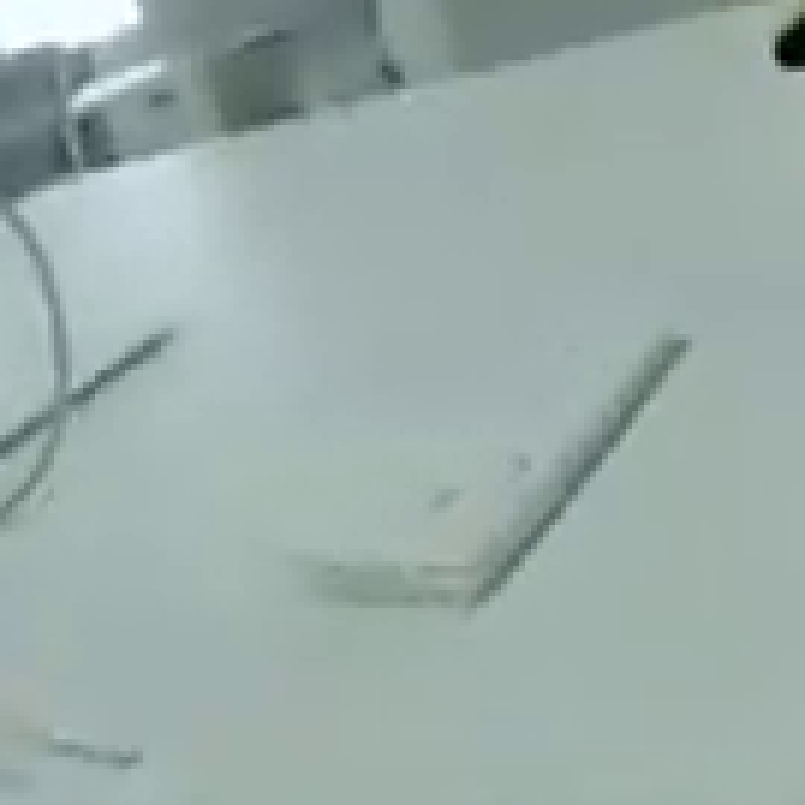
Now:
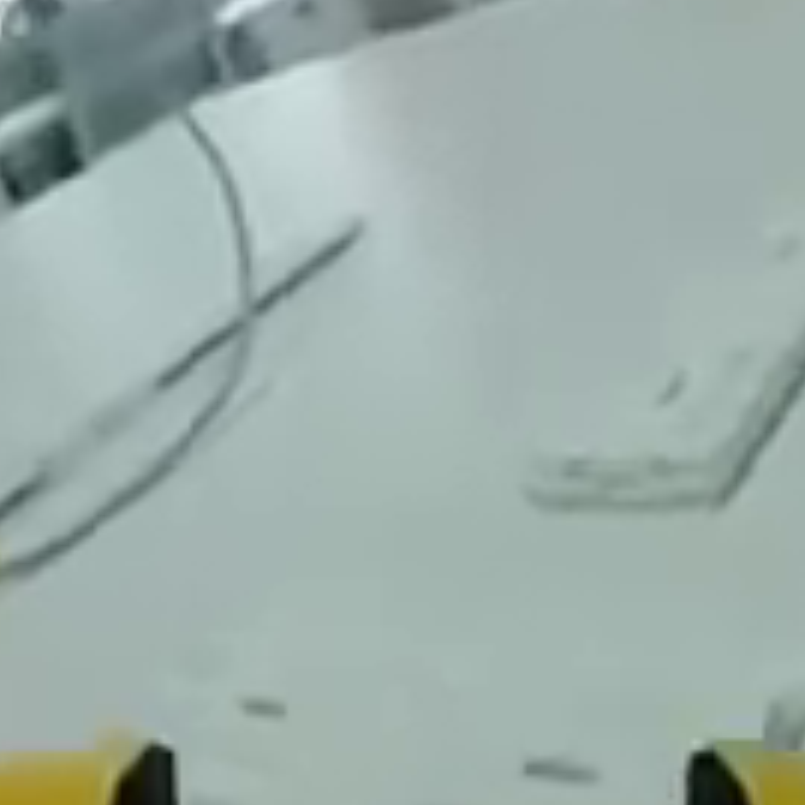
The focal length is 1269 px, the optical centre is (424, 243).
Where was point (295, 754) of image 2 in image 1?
out of view
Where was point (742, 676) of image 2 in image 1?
[501, 760]
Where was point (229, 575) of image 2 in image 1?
[28, 647]
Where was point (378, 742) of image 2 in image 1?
[153, 801]
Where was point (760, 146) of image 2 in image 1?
[560, 267]
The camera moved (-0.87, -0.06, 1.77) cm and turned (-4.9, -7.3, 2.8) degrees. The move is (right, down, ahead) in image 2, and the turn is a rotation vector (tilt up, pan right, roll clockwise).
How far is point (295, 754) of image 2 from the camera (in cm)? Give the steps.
Match in image 1: out of view, so can't triangulate
Depth ≈ 19.4 cm
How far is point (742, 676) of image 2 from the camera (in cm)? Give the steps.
Match in image 1: (501, 760)
Lens distortion: too large to triangulate
Depth ≈ 16.6 cm
